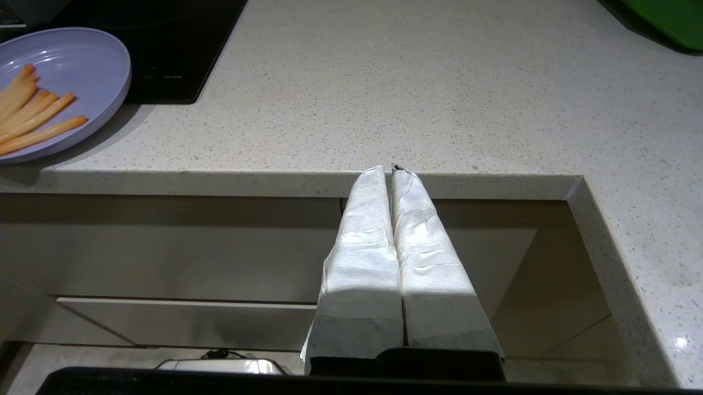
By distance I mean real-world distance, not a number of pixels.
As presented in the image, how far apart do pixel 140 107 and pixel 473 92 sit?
0.34 meters

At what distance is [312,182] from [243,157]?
6.8cm

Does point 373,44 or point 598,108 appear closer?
point 598,108

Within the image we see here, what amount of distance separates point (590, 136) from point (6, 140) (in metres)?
0.54

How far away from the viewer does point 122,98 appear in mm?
345

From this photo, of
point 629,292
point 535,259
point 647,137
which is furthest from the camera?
point 535,259

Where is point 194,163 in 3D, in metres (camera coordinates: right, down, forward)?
(-0.141, -0.031, 0.313)

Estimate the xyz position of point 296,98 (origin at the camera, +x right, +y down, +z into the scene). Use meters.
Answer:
(-0.058, -0.102, 0.358)

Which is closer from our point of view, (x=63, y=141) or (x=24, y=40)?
(x=63, y=141)

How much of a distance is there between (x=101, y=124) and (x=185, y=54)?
0.14 metres

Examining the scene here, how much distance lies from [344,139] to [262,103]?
101mm

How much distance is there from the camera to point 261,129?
1.094 ft

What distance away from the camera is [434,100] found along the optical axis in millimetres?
341

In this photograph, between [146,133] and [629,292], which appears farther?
[146,133]

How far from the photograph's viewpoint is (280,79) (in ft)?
1.24

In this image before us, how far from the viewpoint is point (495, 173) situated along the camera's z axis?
11.20 inches

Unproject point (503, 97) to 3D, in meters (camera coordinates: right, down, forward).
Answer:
(0.143, -0.098, 0.337)

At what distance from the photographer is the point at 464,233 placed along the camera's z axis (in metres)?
0.36

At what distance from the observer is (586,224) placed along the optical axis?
0.914 feet

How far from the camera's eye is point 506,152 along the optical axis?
0.30 m

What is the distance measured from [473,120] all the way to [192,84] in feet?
0.95

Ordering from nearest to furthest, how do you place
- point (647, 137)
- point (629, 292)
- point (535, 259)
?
1. point (629, 292)
2. point (647, 137)
3. point (535, 259)

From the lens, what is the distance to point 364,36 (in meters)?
0.42
